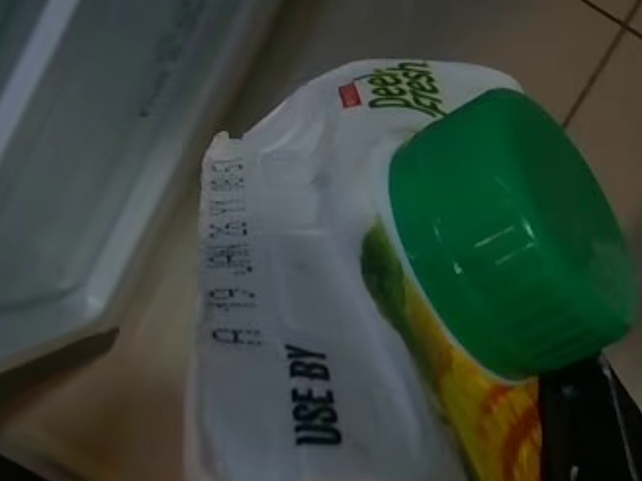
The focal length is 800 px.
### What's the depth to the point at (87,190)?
Roughly 57.6 cm

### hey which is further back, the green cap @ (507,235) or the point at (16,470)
The point at (16,470)

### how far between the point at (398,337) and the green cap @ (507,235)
Roughly 1.4 cm

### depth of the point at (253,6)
Roughly 61.0 cm

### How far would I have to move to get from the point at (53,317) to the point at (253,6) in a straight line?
Roughly 26.3 cm

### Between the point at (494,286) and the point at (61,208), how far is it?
Roughly 51.4 cm

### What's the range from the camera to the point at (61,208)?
Roughly 54.9 cm

